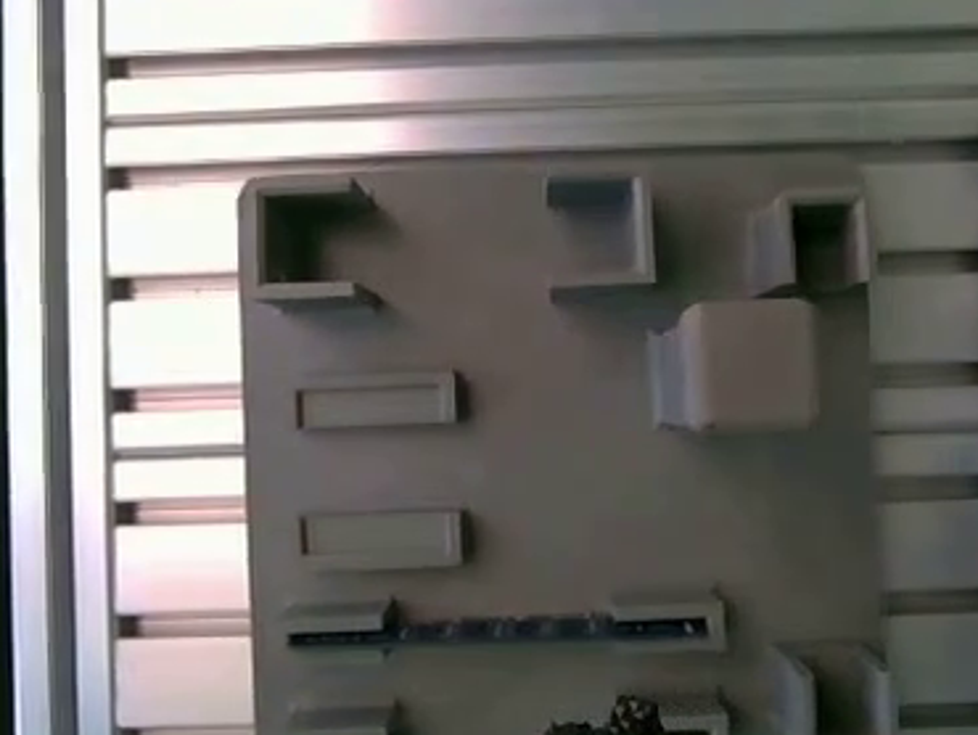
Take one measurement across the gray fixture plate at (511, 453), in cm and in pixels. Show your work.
True size ≈ 21.5 cm
Opposite edges: (249, 471), (870, 449)
Size in the image = √((870 - 249)² + (471 - 449)²) = 621 px
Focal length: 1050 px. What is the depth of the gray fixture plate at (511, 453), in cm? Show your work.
Depth = focal length × true size / size in the image = 1050 × 21.5 / 621 = 36.4 cm
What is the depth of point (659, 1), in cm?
37.0
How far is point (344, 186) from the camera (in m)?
0.329
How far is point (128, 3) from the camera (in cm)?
37.6
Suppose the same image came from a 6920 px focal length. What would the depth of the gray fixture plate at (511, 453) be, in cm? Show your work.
Depth = focal length × true size / size in the image = 6920 × 21.5 / 621 = 239.6 cm
